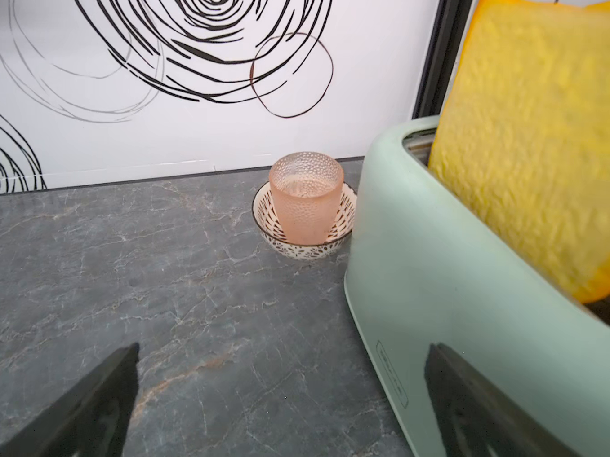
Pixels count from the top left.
Query: Which object has less sideways clearance from the picture's left border, the mint toaster at (445, 294) or the pink cup at (305, 200)?
Result: the pink cup
Query: Which edge of the image, left or right, should be trimmed inward to remove the mint toaster at (445, 294) while keeping the pink cup at (305, 200)?
Result: right
